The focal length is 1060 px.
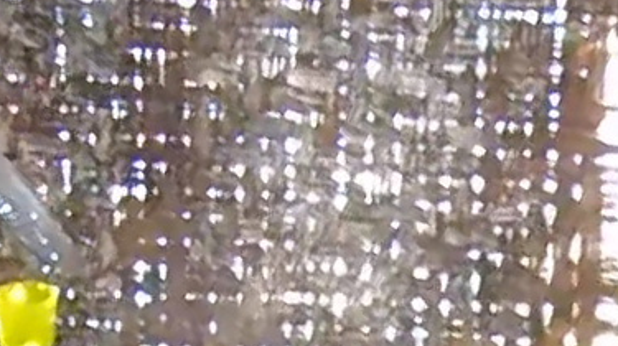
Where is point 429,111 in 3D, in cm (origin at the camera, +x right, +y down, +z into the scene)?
(15.4, -8.0, 139.3)

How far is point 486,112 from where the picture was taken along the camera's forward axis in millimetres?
1395

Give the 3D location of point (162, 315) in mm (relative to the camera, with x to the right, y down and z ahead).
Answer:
(-193, 188, 1386)

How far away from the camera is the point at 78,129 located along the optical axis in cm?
131.1

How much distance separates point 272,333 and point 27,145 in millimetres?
407

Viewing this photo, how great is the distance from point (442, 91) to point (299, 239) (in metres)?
0.27

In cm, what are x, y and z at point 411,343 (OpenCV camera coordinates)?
(13.3, 22.4, 141.2)

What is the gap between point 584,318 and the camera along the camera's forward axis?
143.6cm

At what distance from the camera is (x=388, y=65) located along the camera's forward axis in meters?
1.37

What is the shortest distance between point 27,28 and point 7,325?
0.36 metres

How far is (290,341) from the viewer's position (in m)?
1.42

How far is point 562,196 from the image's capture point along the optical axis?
1.42 m

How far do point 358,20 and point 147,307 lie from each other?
46.1cm

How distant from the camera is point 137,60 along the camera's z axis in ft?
4.31

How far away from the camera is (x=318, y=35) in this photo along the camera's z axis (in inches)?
53.26

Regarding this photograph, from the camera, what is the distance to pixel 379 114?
1.39m
